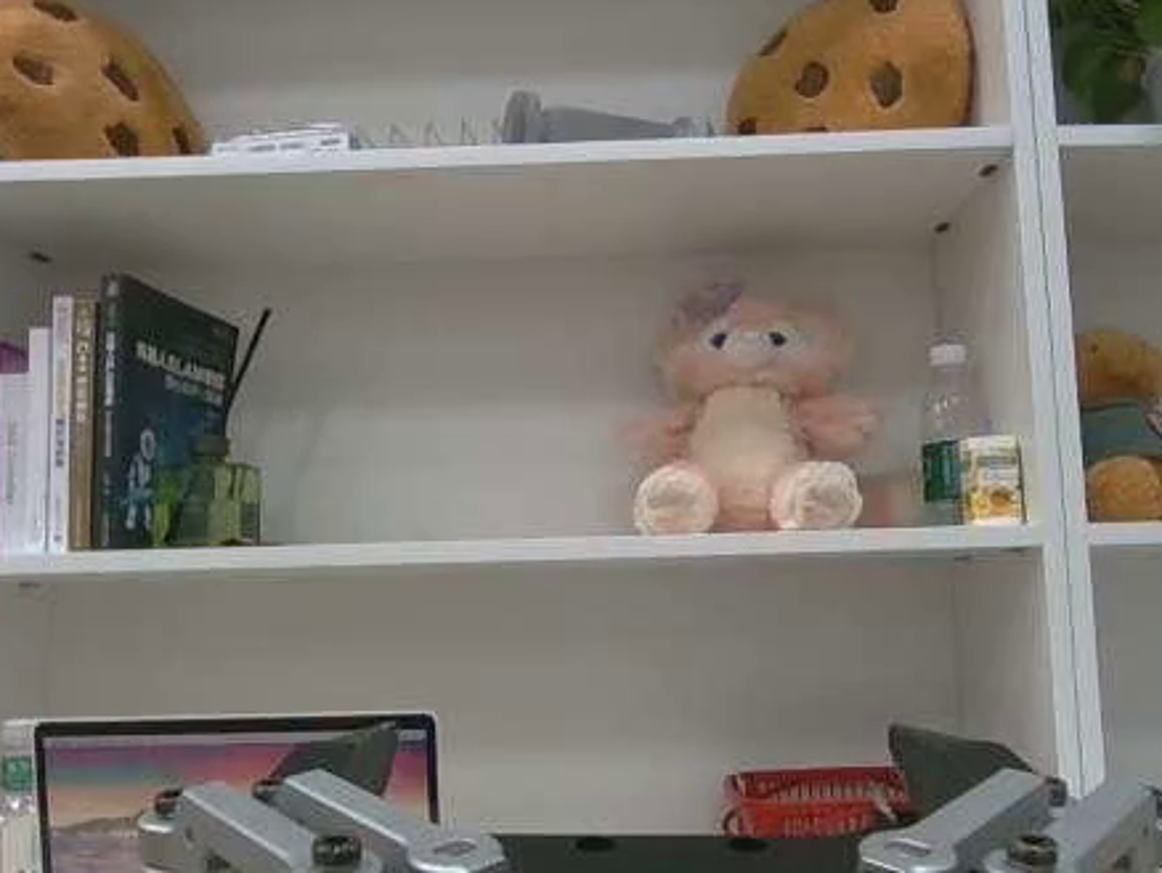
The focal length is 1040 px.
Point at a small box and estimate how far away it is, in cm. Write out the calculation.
Pixel: (993, 500)
Edges: (992, 436), (992, 524)
Apparent span = 524 - 436 = 88 px
Physical span ≈ 7.6 cm
Distance = focal length * physical span / apparent span = 1040 * 7.6 / 88 = 89.8 cm
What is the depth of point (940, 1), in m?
0.97
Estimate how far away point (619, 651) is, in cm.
108.6
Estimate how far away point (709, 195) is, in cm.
97.4
